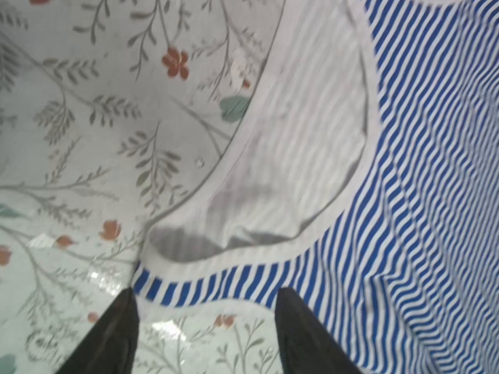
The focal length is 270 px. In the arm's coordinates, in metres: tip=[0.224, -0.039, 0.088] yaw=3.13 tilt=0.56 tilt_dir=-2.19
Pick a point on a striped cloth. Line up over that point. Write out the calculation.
Striped cloth: at (428, 275)
Where the gripper would land: (175, 234)
Error right in the picture ~ 0.233 m
Error up in the picture ~ -0.059 m
Picture right, in the arm's axes = (cos(yaw), sin(yaw)) = (cos(3.13), sin(3.13)) = (-1.000, 0.012)
Picture up, in the arm's axes = (-sin(yaw), cos(yaw)) = (-0.012, -1.000)
Move = error right * picture right + error up * picture up = 0.233 * (-1.000, 0.012) + (-0.059) * (-0.012, -1.000) = (-0.232, 0.062) m
Target = tip + move = (0.224, -0.039) + (-0.232, 0.062) = (-0.008, 0.023) m
Length of the move = sqrt((-0.232)**2 + 0.062**2) = 0.240 m
Already lined up (within 0.02 m)? 0.240 >= 0.02, so no
